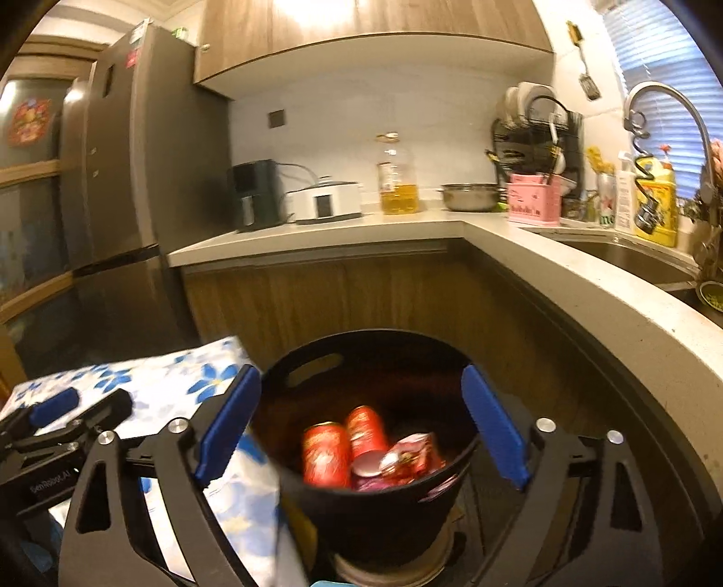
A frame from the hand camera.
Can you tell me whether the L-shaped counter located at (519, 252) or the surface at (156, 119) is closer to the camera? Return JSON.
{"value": "L-shaped counter located at (519, 252)"}

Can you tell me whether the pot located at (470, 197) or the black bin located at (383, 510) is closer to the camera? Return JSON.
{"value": "black bin"}

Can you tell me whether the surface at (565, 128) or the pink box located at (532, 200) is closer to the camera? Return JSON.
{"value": "pink box located at (532, 200)"}

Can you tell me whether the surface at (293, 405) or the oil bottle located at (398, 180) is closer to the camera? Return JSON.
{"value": "surface at (293, 405)"}

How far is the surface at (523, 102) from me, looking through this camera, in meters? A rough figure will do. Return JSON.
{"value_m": 0.71}

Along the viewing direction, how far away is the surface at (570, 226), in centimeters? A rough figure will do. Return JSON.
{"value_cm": 60}

